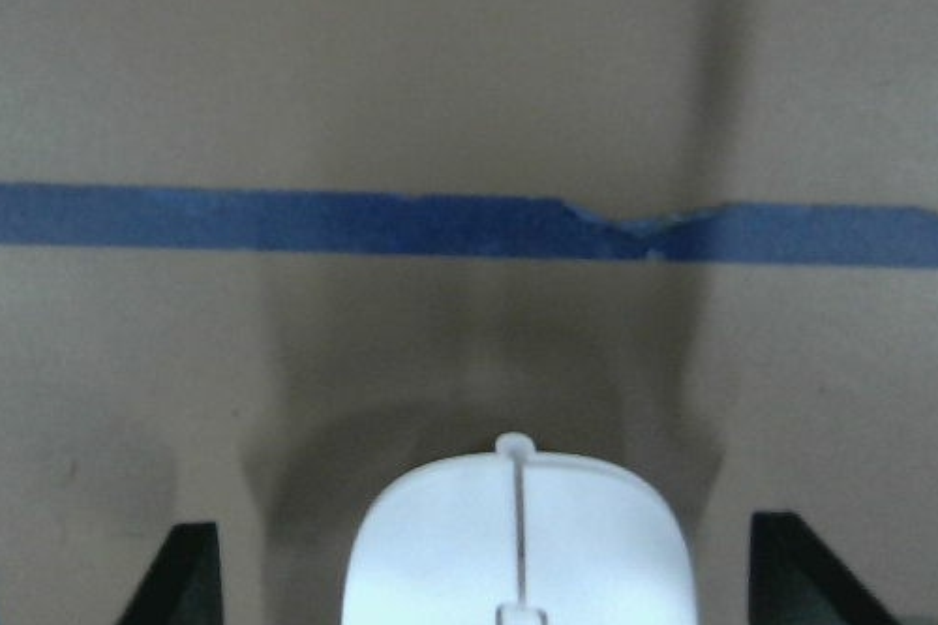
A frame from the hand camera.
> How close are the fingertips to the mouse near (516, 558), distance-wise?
Approximately 2.9 centimeters.
